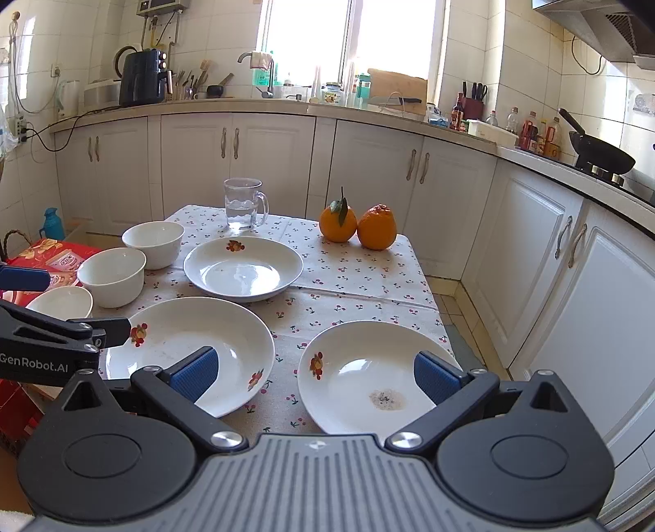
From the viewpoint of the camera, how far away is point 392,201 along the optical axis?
51.59 inches

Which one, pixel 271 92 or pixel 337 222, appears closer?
pixel 337 222

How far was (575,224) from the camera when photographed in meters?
0.644

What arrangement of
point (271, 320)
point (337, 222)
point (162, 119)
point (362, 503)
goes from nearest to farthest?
point (362, 503) → point (271, 320) → point (337, 222) → point (162, 119)

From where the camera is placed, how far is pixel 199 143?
122.5 centimetres

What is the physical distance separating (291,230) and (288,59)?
1.450 metres

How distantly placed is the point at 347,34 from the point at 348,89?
40.9 centimetres

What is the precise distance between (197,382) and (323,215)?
0.535m

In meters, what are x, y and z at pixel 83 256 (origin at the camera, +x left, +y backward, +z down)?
(0.491, -0.504, -0.052)

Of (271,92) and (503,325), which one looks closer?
(503,325)

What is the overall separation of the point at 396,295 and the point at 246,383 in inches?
11.36

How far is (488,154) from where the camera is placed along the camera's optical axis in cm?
112.9

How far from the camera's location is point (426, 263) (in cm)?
145.4

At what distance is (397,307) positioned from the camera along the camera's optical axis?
0.452 meters

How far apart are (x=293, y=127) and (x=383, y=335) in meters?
1.102

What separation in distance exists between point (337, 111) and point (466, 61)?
102.2 cm

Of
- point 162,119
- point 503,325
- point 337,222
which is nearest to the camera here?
point 337,222

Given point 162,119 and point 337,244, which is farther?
point 162,119

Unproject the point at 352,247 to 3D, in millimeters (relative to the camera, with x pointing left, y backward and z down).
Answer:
(-72, -617, -69)

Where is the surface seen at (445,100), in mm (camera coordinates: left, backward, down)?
(-736, -1421, -1037)

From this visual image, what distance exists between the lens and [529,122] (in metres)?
1.135

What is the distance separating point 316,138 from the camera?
1.191 metres

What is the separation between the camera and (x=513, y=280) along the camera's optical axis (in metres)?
0.992
